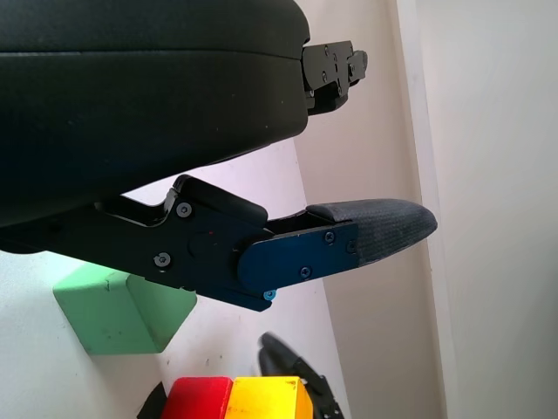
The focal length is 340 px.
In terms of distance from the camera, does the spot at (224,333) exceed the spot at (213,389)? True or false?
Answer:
true
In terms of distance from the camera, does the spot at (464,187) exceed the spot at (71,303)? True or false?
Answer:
true
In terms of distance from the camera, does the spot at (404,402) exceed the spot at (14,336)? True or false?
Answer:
true
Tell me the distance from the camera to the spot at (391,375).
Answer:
roughly 0.76 m
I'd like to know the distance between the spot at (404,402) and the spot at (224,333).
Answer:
roughly 0.65 m
